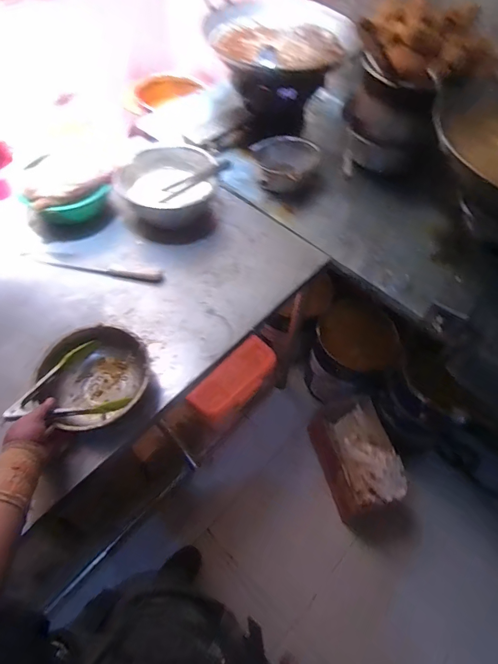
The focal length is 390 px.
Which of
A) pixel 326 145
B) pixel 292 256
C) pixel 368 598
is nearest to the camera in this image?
pixel 292 256

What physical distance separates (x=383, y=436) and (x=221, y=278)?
3.074 feet

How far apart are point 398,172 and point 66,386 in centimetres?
112.6

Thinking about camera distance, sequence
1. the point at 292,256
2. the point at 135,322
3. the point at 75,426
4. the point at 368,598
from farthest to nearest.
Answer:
1. the point at 368,598
2. the point at 292,256
3. the point at 135,322
4. the point at 75,426

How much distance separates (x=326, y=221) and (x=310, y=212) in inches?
2.30

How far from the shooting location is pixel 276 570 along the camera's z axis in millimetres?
1454

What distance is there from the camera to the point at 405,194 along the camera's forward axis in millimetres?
1242

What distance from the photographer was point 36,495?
71.6cm

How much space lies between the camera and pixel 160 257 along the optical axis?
1.050m

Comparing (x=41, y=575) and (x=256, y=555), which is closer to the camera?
(x=41, y=575)

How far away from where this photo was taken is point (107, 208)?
112.5 cm

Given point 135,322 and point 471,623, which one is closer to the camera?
point 135,322

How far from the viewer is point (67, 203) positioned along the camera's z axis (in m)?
1.075

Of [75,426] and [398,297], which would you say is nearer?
[75,426]

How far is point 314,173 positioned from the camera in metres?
1.246

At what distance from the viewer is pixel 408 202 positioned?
122.4cm

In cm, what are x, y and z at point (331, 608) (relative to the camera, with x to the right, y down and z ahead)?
(28.7, 95.7, 136.0)

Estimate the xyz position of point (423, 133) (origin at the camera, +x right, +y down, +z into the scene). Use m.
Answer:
(0.508, -0.578, 1.144)

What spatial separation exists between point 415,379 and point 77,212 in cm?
128.3

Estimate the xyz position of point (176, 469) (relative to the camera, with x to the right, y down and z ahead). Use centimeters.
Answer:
(-26.2, 49.7, 142.4)

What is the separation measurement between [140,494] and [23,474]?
2.841 ft

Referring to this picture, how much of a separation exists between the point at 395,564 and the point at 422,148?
1391 millimetres

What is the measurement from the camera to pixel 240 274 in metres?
1.052
